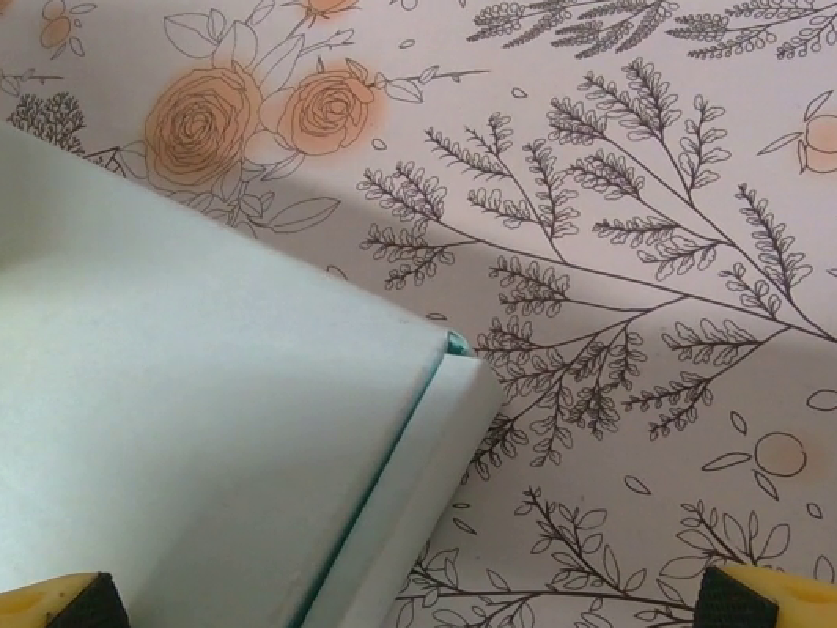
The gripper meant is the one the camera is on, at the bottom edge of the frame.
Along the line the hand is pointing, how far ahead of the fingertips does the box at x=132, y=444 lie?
about 2.3 centimeters
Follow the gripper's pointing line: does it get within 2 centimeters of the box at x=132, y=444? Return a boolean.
false
